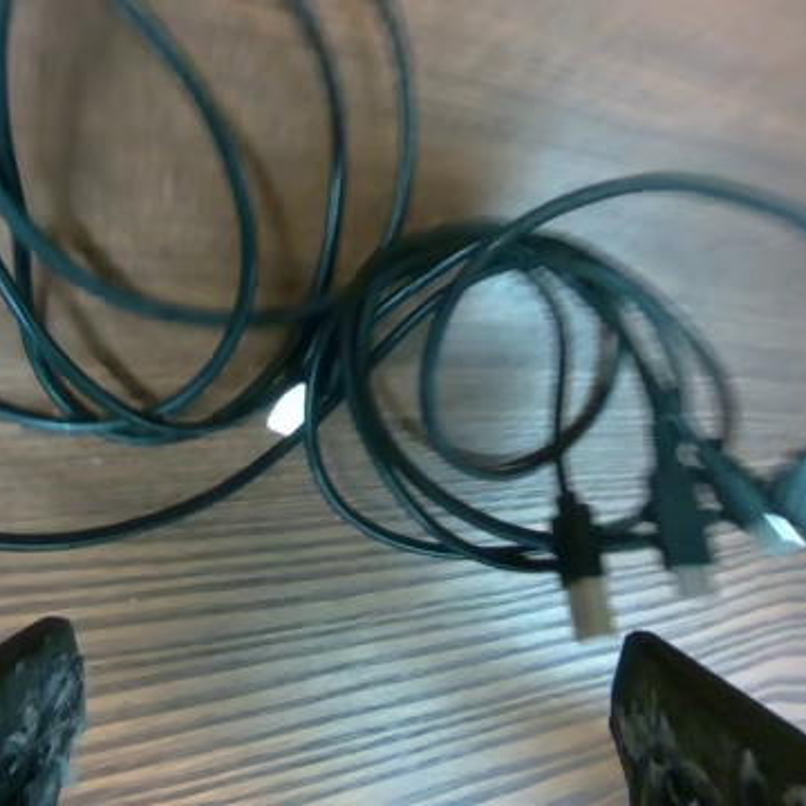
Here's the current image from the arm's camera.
In order to align with the plug near (576,540), should the arm translate left or right? Reply in plain English.

From the hand's current position, the plug near (576,540) is to the right.

How far does the hand have to reach forward to get level with the plug near (576,540) (inches)? Reply in plain English.

In the gripper's forward direction, the gap from the tips to the plug near (576,540) measures 2.4 inches.

